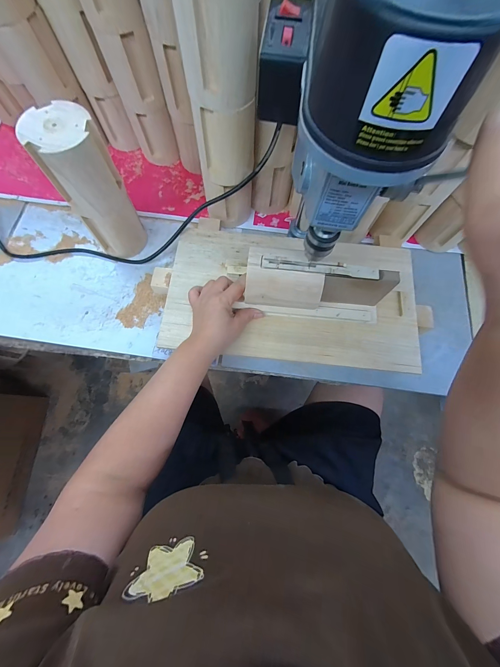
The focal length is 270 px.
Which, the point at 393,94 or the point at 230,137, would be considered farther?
the point at 230,137

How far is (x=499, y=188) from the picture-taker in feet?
0.45

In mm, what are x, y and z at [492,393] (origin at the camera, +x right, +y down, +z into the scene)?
(172, 43, 191)

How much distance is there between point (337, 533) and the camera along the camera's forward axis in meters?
0.21

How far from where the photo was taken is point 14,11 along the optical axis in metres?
0.35

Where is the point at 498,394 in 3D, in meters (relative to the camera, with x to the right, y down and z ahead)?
(0.174, 0.042, 0.188)

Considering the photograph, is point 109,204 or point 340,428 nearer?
point 109,204

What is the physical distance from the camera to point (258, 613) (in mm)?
142

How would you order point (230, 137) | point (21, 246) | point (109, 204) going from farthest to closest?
1. point (21, 246)
2. point (109, 204)
3. point (230, 137)

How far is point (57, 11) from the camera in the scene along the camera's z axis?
360 mm

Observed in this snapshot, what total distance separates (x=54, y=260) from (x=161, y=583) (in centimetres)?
49.4

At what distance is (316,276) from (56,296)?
16.43 inches

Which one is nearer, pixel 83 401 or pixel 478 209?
pixel 478 209

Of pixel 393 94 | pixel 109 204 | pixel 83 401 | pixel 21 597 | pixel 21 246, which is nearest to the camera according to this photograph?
pixel 393 94

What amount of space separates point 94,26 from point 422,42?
462 mm

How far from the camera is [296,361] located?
41.1cm

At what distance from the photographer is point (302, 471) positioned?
0.40 metres

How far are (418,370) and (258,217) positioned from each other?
14.67 inches

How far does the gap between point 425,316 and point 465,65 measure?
1.151 ft

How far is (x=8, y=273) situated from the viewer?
1.497 ft

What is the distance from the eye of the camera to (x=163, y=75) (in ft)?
1.28

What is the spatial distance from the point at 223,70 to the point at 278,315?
0.28 m

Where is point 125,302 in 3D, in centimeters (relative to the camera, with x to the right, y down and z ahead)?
(-20.6, -5.0, 44.4)
